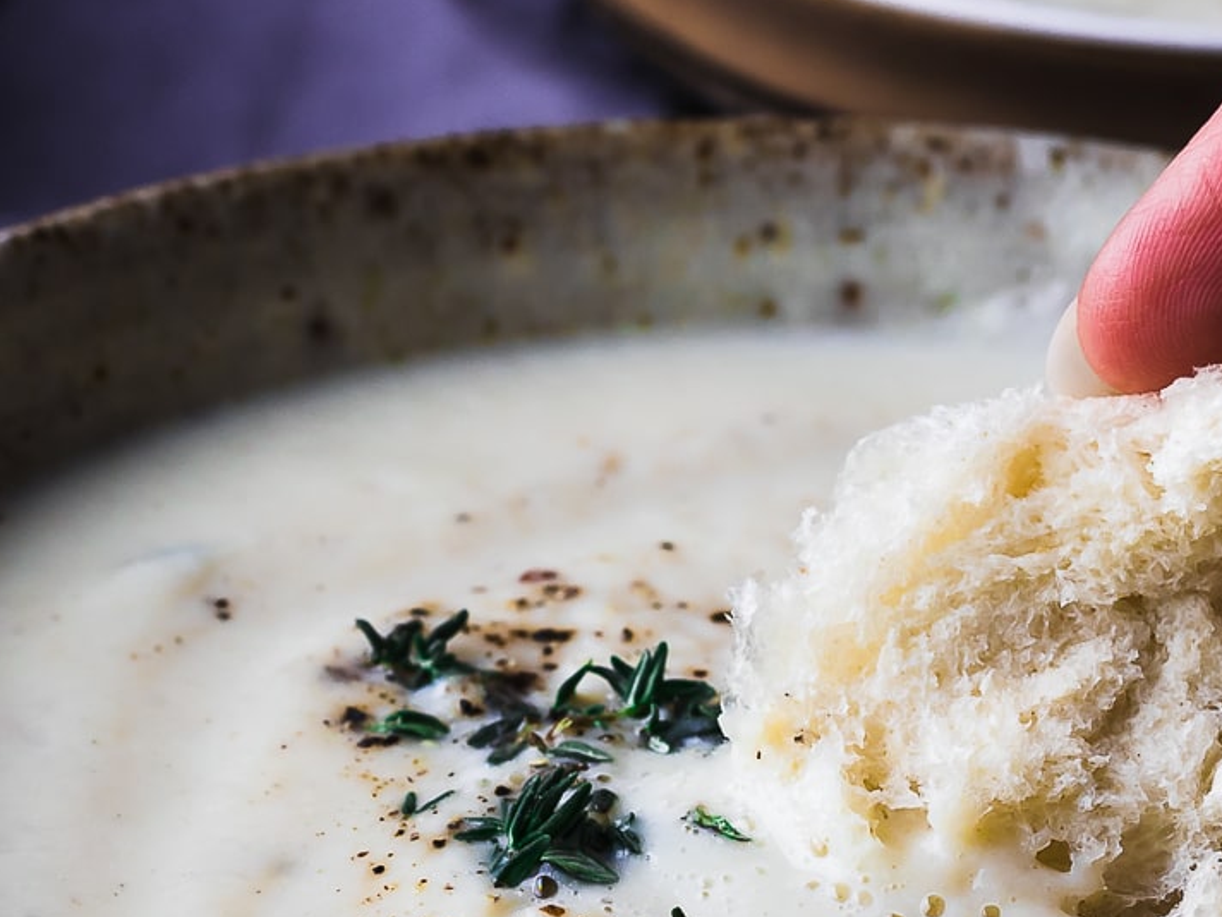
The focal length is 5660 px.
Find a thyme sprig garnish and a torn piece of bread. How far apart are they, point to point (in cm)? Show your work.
Thyme sprig garnish: pixel (570, 708), depth: about 40.2 cm
Torn piece of bread: pixel (1118, 632), depth: about 39.4 cm
Gap in the image plane: about 3.8 cm
Depth gap = 40.2 - 39.4 = 0.8 cm
Distance = sqrt(gap in the image plane^2 + depth gap^2) = sqrt(3.8^2 + 0.8^2) = 3.9 cm
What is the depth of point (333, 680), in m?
0.410
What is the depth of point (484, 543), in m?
0.428
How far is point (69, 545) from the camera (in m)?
0.432
